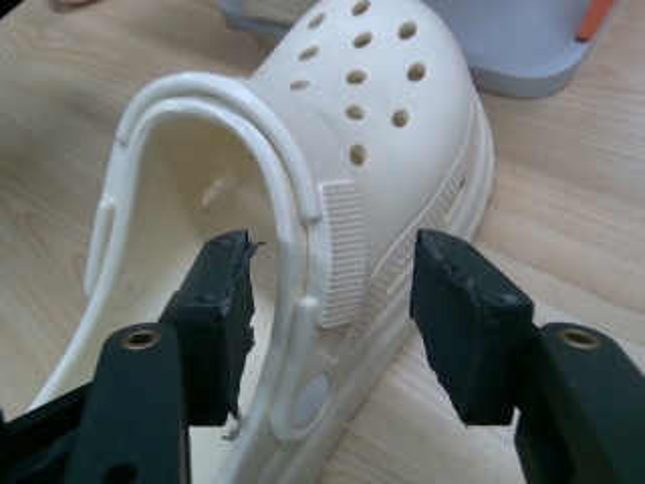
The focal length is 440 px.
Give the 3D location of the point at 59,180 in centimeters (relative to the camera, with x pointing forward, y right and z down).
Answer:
(26.9, -16.8, -3.9)

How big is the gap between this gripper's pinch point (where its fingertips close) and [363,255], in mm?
11

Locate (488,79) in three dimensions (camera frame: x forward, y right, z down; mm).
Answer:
(222, 82, -81)

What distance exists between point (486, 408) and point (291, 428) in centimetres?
6.5

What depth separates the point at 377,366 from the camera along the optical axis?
0.159 metres

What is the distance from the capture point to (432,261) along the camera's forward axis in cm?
9.0

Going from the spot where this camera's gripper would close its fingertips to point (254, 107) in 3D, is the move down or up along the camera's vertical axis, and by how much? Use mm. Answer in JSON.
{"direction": "up", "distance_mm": 39}

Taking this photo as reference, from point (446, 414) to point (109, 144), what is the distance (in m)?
0.250

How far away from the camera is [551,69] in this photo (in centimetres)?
21.0

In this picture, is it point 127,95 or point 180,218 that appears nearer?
point 180,218

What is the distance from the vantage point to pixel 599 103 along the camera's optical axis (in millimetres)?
210

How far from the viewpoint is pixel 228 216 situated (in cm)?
19.0

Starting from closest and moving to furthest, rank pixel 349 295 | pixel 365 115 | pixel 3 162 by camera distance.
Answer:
pixel 349 295 → pixel 365 115 → pixel 3 162

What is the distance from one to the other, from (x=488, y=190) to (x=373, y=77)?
7.0cm

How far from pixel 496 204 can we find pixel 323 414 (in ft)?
0.387

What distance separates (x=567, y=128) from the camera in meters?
0.207

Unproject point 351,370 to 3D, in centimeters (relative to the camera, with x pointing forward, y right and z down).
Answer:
(14.3, 0.9, 4.1)

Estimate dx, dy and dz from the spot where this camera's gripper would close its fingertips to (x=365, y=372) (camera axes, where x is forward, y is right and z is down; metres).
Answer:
(0.040, 0.013, 0.039)

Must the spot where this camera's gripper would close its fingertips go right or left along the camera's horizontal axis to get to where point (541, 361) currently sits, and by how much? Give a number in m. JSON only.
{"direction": "right", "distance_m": 0.031}

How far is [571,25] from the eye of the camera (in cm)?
22.2

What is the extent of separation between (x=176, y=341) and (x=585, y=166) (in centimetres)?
19.3

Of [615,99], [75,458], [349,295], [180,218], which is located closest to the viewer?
[75,458]

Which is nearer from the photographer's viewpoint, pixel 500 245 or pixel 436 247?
pixel 436 247

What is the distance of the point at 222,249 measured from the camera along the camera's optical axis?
0.092 m

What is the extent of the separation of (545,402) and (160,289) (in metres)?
0.145

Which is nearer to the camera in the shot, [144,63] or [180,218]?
[180,218]

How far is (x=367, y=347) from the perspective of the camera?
14.0 cm
